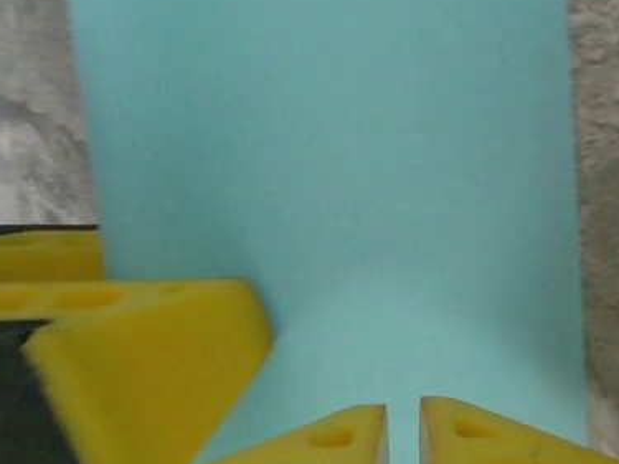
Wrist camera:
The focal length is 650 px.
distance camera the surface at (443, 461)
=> about 2.9 in
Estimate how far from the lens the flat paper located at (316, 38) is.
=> about 4.1 in
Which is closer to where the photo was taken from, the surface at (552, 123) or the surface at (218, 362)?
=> the surface at (552, 123)
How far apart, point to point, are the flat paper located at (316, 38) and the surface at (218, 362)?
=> about 2.2 in
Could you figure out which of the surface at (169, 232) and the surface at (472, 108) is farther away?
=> the surface at (169, 232)
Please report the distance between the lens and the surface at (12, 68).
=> about 11.4 in
